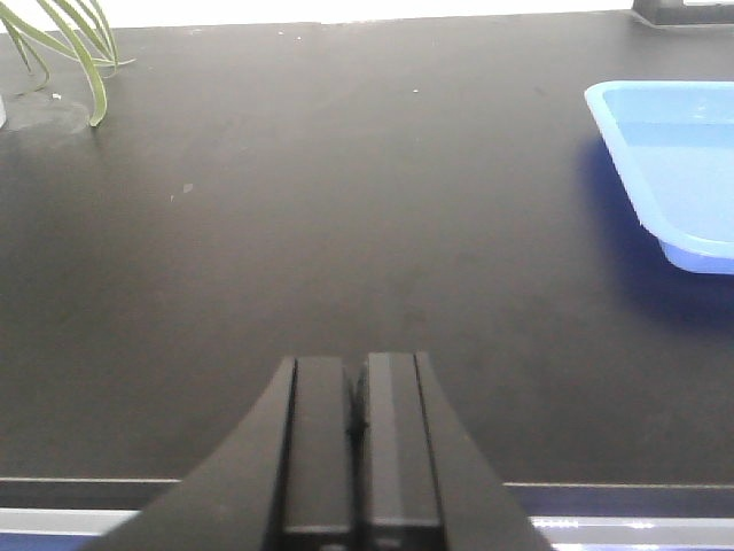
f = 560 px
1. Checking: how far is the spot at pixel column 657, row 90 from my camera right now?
48.0 cm
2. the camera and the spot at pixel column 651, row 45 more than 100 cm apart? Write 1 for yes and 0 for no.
0
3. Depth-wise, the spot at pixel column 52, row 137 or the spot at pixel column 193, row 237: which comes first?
the spot at pixel column 193, row 237
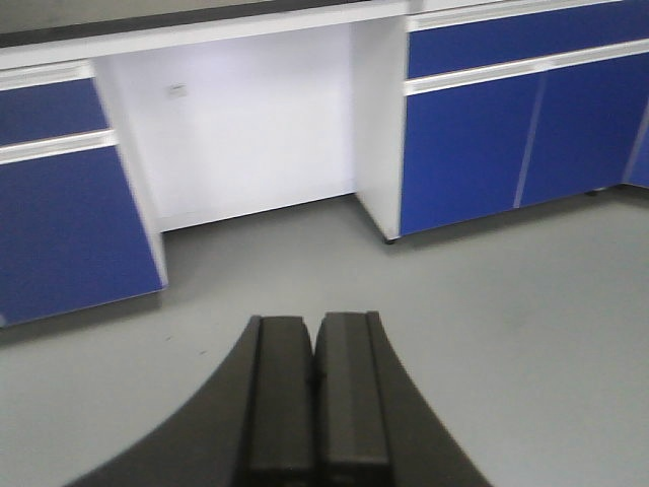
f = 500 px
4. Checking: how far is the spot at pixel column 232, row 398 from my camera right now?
8.6 cm
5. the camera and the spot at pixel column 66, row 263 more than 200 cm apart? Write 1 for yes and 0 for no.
0
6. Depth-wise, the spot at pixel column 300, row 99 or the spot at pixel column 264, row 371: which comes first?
the spot at pixel column 264, row 371
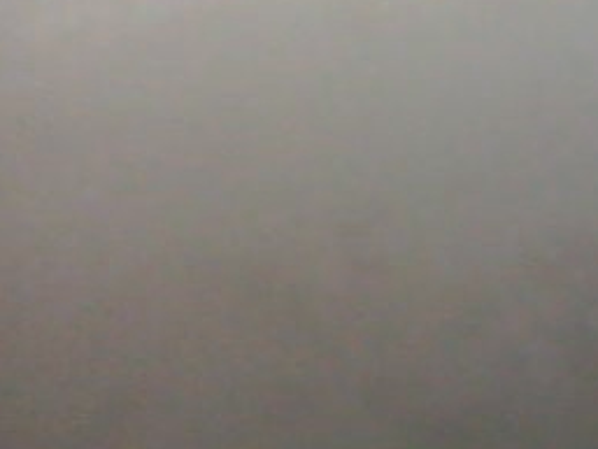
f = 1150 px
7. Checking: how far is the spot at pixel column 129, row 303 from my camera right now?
37.5 cm
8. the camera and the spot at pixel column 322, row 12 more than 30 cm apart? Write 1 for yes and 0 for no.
1
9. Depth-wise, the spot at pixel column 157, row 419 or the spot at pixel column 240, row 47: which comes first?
the spot at pixel column 157, row 419
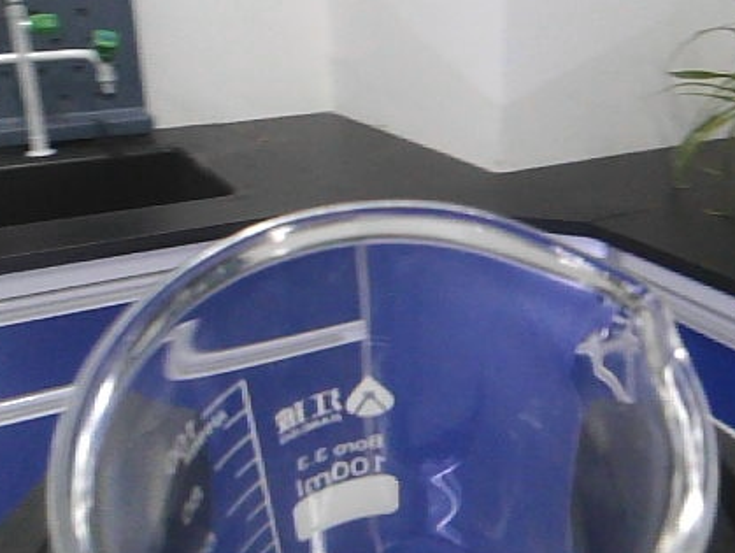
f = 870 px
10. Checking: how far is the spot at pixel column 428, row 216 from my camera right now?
11.6 cm
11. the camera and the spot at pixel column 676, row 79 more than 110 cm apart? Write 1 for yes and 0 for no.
1
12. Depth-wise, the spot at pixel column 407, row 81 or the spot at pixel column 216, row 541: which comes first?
the spot at pixel column 216, row 541
